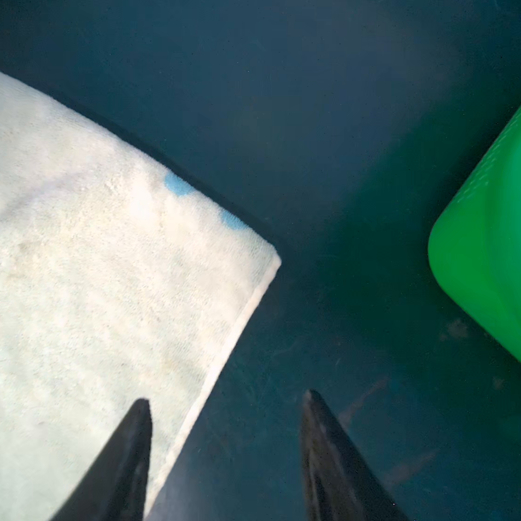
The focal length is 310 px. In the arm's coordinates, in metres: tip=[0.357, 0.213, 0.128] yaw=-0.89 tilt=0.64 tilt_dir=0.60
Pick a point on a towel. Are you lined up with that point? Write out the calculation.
Towel: at (24, 282)
Spot straight below the gripper: (201, 350)
Offset right in the image ≈ -0.114 m
Offset up in the image ≈ 0.041 m
Image right, in the arm's axes = (cos(yaw), sin(yaw)) = (cos(-0.89), sin(-0.89)) = (0.629, -0.777)
Image up, in the arm's axes = (-sin(yaw), cos(yaw)) = (0.777, 0.629)
Move = offset right · image right + offset up · image up = -0.114 · (0.629, -0.777) + 0.041 · (0.777, 0.629) = (-0.040, 0.114) m
New position = tip + move = (0.357, 0.213) + (-0.040, 0.114) = (0.317, 0.327) m
Length of the move = √((-0.040)² + 0.114²) = 0.121 m
Lined up (within 0.02 m)? 0.121 ≥ 0.02, so no
